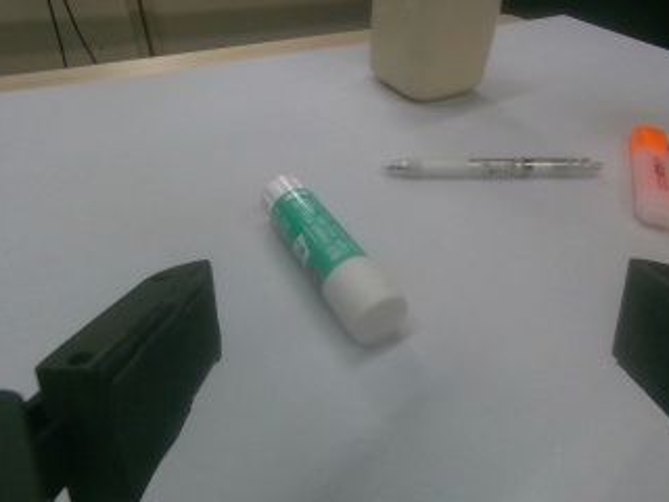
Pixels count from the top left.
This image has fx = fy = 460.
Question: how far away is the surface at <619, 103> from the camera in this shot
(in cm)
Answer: 38.2 cm.

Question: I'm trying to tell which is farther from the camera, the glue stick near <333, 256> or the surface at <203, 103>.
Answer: I think the surface at <203, 103>.

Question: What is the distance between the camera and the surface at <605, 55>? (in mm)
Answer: Roughly 481 mm from the viewpoint.

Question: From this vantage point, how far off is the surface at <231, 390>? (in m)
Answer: Somewhere near 0.171 m.

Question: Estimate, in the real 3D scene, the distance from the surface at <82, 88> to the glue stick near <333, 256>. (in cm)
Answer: Approximately 28.6 cm.

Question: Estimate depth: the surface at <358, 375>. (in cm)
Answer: 17.6 cm.

